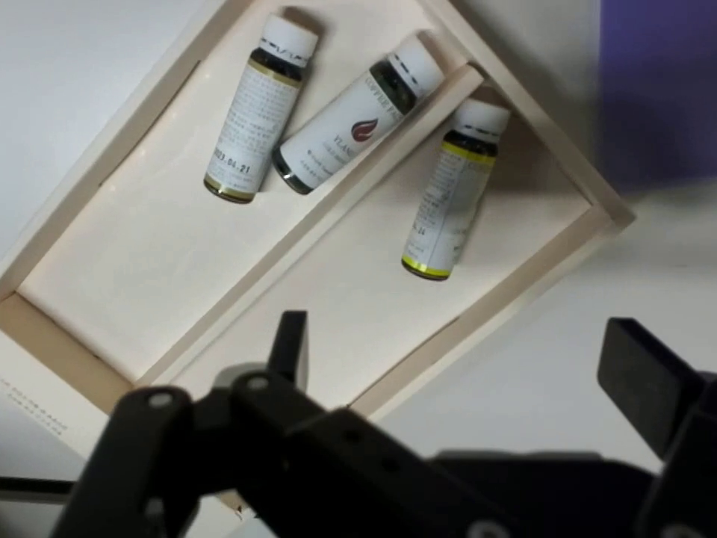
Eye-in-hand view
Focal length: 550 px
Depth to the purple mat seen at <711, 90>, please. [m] 0.231 m
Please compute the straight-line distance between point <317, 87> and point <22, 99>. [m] 0.136 m
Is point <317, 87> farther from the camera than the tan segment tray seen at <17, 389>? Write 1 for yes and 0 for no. 0
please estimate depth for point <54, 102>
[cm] 25.0 cm
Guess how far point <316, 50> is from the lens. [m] 0.233 m
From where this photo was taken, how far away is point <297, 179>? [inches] 9.2 in
